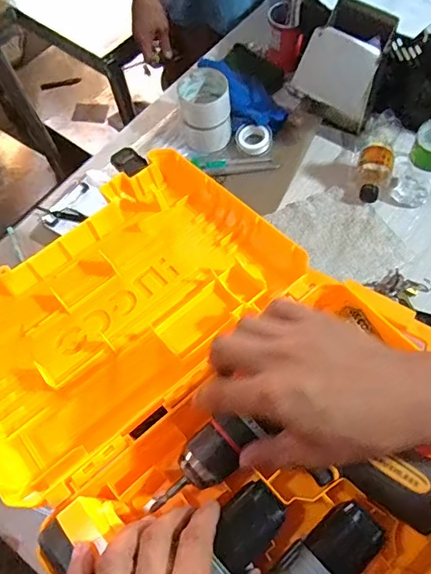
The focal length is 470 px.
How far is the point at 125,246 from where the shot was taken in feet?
1.64

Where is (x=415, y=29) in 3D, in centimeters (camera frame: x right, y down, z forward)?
(33.2, -42.6, 78.3)

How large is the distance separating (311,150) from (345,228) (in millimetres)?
181

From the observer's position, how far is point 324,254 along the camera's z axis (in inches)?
28.37

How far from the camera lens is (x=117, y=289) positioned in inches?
18.87

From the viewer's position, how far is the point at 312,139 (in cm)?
84.2

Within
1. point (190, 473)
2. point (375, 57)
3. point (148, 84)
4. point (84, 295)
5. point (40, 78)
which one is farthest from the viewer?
point (40, 78)

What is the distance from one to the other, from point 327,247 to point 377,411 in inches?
19.24

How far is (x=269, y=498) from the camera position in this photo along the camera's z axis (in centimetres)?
33.7

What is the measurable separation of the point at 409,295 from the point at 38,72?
2054 mm

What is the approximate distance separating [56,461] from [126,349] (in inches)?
4.32

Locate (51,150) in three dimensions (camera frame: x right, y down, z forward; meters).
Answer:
(-0.560, -0.466, 1.704)

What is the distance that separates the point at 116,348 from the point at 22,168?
1628 mm

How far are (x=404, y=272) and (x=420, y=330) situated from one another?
0.897 ft

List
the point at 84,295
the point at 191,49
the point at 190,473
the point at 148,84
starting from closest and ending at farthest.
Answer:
the point at 190,473
the point at 84,295
the point at 191,49
the point at 148,84

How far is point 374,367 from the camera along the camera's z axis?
0.27 m

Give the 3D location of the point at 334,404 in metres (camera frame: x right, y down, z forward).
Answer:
(0.069, 0.068, 0.266)

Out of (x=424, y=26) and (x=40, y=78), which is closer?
(x=424, y=26)

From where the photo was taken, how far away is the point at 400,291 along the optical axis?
0.67 meters

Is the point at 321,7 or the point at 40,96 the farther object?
the point at 40,96

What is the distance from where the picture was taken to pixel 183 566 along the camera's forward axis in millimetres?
273

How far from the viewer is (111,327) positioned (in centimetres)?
45.4

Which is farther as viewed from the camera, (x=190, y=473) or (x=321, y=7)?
(x=321, y=7)
